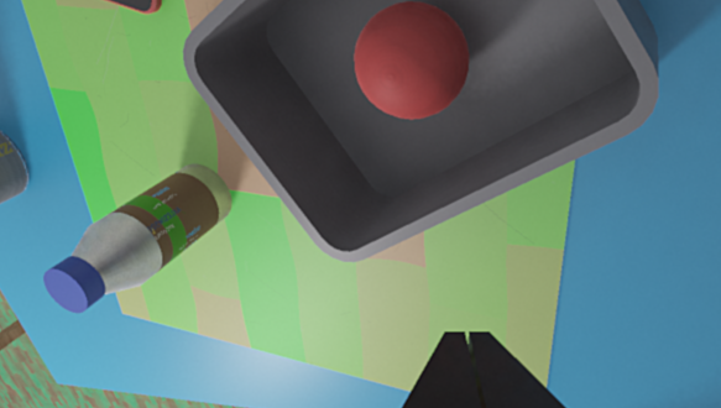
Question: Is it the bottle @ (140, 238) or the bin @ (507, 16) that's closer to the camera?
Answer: The bin

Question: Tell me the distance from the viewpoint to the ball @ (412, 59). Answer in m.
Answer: 0.256 m

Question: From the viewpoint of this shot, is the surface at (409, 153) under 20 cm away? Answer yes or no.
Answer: No

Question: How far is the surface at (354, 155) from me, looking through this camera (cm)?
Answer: 36.1 cm

